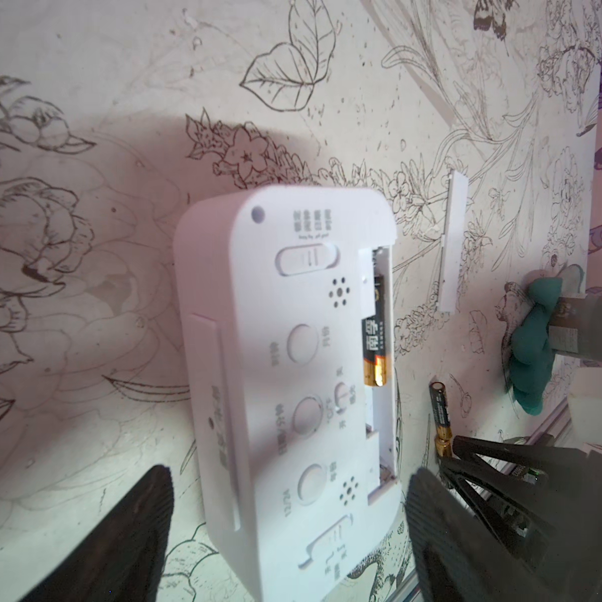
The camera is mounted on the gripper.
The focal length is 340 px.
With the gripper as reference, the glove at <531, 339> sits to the right.
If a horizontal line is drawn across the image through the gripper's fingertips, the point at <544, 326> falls above it.
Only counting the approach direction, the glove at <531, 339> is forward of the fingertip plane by 22.0 centimeters.
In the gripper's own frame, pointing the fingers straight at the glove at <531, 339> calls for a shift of 23.9 centimeters to the right and 10.0 centimeters down.
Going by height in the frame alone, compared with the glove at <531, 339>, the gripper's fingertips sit lower.
